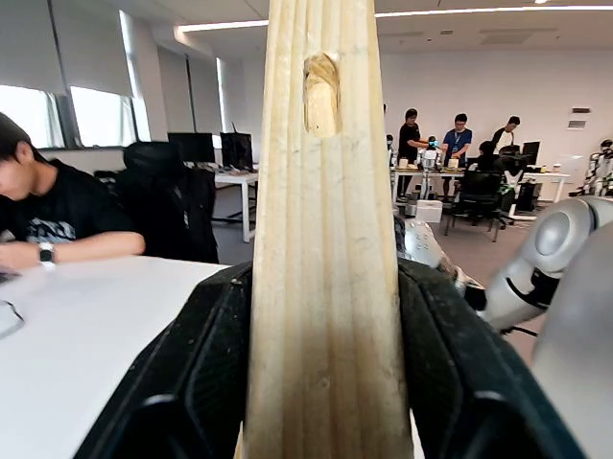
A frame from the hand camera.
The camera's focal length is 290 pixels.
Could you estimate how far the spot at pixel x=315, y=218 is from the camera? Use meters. 0.080 meters.
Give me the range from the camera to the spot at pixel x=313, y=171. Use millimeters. 85 millimeters.
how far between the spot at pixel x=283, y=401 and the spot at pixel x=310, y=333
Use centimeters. 1.6 centimeters.
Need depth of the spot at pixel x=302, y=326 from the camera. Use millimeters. 70 millimeters.
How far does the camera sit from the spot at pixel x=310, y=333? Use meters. 0.069 meters.
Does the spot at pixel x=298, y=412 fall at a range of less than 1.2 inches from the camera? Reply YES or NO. NO.
